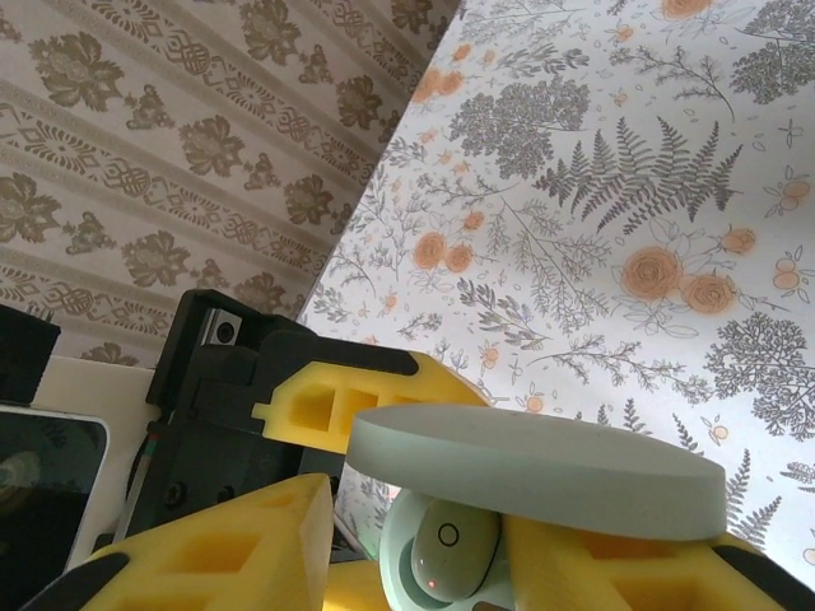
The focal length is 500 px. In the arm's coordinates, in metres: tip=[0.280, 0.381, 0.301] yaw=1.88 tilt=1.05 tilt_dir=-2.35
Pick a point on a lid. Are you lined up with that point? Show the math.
Lid: at (535, 471)
Where the gripper would land if it went straight down: (428, 495)
Gap right in the image ≈ 0.032 m
Gap up in the image ≈ 0.000 m
Image right, in the arm's axes = (cos(yaw), sin(yaw)) = (cos(1.88), sin(1.88)) = (-0.304, 0.953)
Image up, in the arm's axes = (-sin(yaw), cos(yaw)) = (-0.953, -0.304)
Move = gap right × image right + gap up × image up = 0.032 × (-0.304, 0.953) + 0.000 × (-0.953, -0.304) = (-0.010, 0.030) m
New position = tip + move = (0.280, 0.381) + (-0.010, 0.030) = (0.270, 0.411) m
Length of the move = √((-0.010)² + 0.030²) = 0.032 m
Lined up (within 0.02 m)? 0.032 ≥ 0.02, so no
